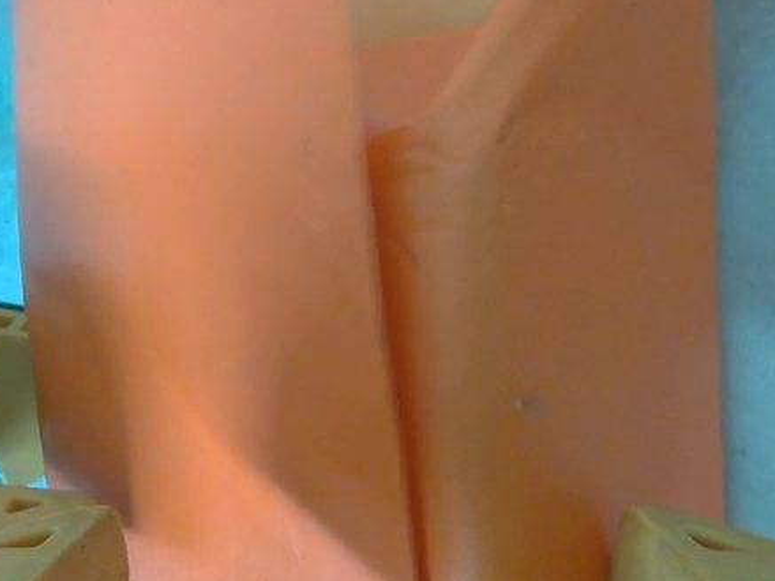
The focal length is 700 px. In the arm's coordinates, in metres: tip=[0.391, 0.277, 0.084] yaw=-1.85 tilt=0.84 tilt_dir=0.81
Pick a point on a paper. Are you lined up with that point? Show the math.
Paper: at (387, 362)
Going straight down, the gripper lands at: (369, 538)
Error right in the image ~ 0.003 m
Error up in the image ~ 0.025 m
Image right, in the arm's axes = (cos(yaw), sin(yaw)) = (cos(-1.85), sin(-1.85)) = (-0.276, -0.961)
Image up, in the arm's axes = (-sin(yaw), cos(yaw)) = (0.961, -0.276)
Move = error right * image right + error up * image up = 0.003 * (-0.276, -0.961) + 0.025 * (0.961, -0.276) = (0.023, -0.010) m
Goal = tip + move = (0.391, 0.277) + (0.023, -0.010) = (0.414, 0.267) m
Distance to move = sqrt(0.023**2 + (-0.010)**2) = 0.025 m
Lined up (within 0.02 m)? 0.025 >= 0.02, so no
